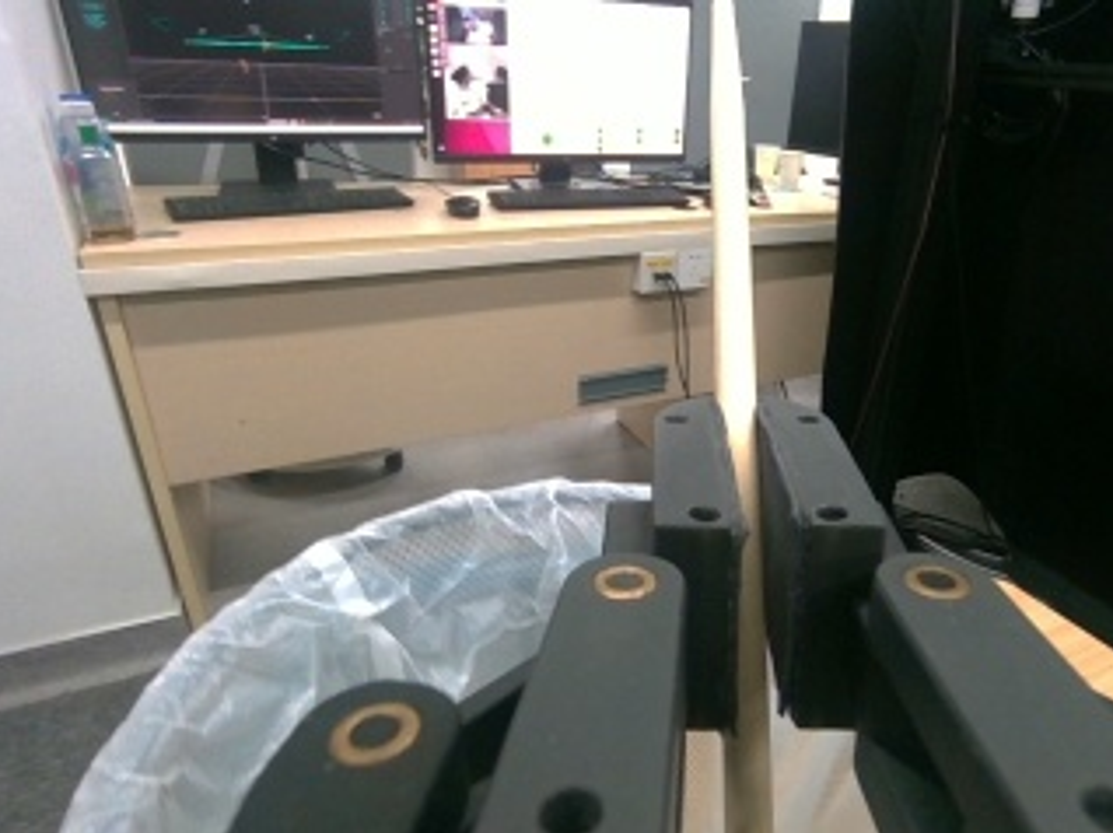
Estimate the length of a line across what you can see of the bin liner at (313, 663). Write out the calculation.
Actual span ~ 19.7 cm
Edge pixels: (71, 802), (626, 484)
Span in pixels = sqrt((626 - 71)**2 + (802 - 484)**2) = 640 px
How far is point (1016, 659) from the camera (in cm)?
6.0
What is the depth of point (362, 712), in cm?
5.8
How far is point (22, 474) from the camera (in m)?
1.204
